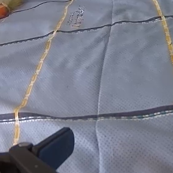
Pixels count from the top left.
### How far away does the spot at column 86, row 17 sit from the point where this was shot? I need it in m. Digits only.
0.359

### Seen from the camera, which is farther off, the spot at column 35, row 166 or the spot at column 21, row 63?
spot at column 21, row 63

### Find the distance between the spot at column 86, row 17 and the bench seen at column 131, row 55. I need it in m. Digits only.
0.142

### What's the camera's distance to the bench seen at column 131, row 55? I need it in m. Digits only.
0.251

